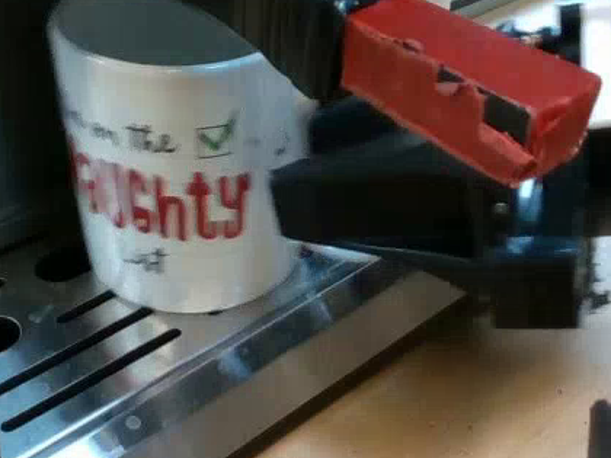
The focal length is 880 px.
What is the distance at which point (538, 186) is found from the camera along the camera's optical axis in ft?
0.762

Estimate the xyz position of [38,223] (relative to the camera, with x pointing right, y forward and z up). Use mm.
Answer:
(-105, 345, 2)

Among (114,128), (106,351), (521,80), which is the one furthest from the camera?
(106,351)

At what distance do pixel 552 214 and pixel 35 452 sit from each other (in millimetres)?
163

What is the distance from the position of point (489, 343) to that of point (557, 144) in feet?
0.777

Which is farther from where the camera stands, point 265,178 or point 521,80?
point 265,178

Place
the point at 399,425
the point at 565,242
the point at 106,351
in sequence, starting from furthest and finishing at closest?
the point at 399,425 > the point at 106,351 > the point at 565,242

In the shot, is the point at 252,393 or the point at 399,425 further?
the point at 399,425

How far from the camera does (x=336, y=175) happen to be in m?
0.261

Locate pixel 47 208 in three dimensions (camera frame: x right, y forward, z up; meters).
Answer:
(-0.103, 0.351, 0.008)

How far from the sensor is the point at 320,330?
1.041ft

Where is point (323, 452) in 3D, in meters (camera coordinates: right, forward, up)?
(0.007, 0.331, -0.085)

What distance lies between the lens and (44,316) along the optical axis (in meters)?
0.305

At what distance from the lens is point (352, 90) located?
0.584 feet

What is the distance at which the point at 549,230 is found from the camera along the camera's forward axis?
0.723 ft

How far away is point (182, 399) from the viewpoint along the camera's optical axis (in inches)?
11.12

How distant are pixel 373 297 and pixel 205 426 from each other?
0.084 m

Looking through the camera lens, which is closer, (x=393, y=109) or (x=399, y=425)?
(x=393, y=109)

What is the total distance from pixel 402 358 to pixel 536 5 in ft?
1.245

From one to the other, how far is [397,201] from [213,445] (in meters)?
0.108

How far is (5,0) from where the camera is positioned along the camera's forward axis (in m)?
0.310

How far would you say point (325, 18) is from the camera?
17.3cm

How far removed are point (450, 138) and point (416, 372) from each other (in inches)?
8.57
